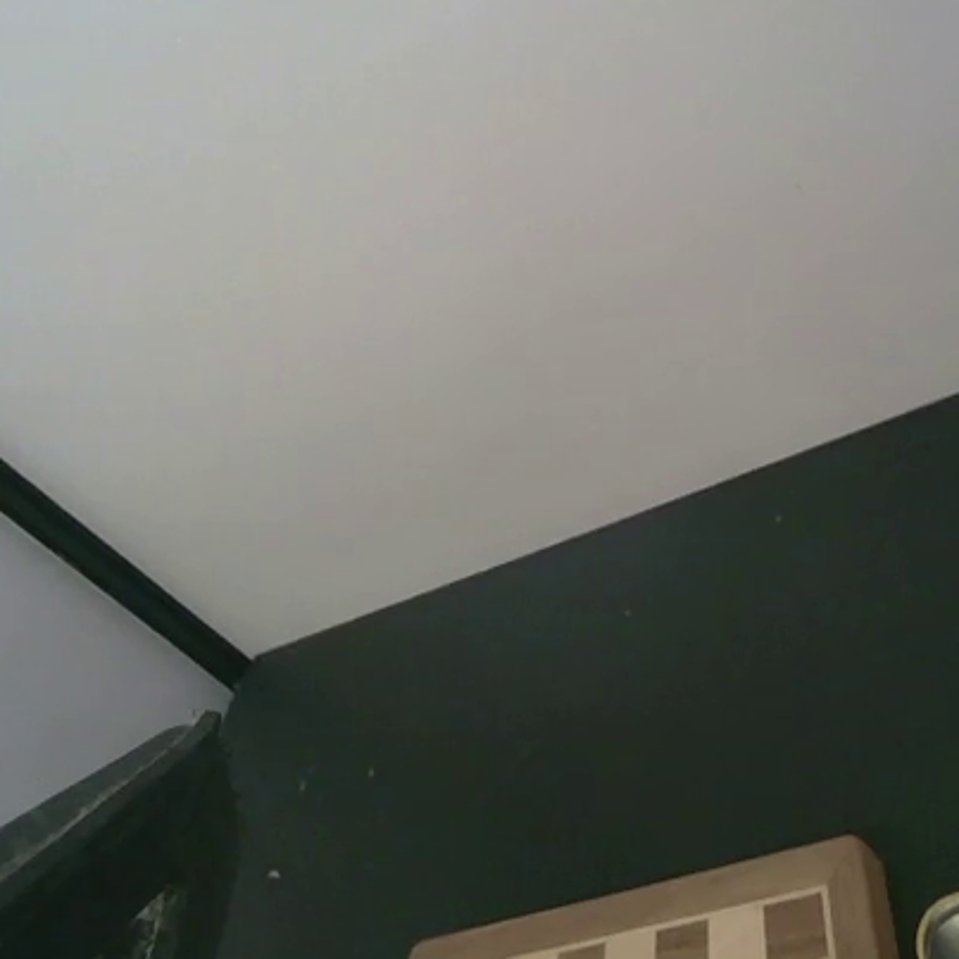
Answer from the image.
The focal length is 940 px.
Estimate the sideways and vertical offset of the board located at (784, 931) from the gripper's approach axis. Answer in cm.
8.3 to the right, 32.3 down
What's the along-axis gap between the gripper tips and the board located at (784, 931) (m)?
0.221
